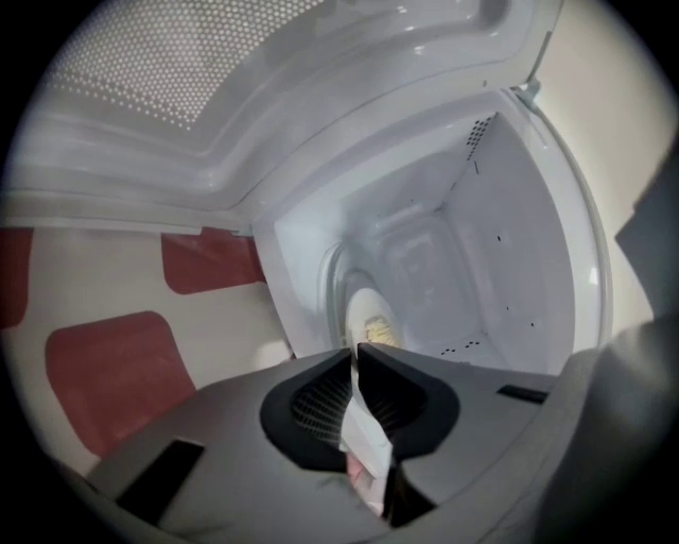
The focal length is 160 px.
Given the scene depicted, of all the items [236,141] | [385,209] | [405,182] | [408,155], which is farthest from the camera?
[385,209]

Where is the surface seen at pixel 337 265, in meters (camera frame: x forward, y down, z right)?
(0.165, -0.005, -0.009)

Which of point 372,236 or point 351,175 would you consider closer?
point 351,175

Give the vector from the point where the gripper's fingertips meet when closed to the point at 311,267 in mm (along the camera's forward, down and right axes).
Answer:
(26, -56, -39)

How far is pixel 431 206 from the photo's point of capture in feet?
0.834

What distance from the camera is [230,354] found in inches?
3.63

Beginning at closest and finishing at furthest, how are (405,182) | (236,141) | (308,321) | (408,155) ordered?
(236,141), (408,155), (308,321), (405,182)

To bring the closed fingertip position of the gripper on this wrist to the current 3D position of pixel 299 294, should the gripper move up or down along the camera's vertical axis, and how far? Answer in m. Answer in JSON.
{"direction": "up", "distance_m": 0.035}

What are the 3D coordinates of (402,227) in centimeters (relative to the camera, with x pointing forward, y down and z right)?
(30.4, -8.4, 11.1)

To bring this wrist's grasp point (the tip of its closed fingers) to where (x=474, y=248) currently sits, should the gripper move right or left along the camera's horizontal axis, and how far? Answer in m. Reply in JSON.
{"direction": "right", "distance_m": 0.196}

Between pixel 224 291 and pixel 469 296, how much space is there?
38.2cm

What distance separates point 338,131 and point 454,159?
11.1cm

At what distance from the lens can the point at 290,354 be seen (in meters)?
0.136

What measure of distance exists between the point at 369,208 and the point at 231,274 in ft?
0.595

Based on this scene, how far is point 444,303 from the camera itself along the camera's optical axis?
0.294 meters

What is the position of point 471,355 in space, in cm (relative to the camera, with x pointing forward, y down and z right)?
(23.5, 16.2, 23.6)

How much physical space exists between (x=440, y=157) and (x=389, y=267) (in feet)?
0.787

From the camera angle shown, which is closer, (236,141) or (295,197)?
(236,141)

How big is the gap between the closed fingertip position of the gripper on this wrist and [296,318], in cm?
4.9

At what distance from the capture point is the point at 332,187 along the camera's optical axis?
0.097 metres

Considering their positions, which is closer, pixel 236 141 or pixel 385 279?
pixel 236 141

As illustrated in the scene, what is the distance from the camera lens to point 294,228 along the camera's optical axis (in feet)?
0.420

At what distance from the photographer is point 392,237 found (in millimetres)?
317

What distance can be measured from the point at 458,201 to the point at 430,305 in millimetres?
207

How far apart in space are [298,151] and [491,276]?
282 millimetres

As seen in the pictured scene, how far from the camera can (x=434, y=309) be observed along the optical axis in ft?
0.992

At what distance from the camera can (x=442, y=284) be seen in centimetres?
29.3
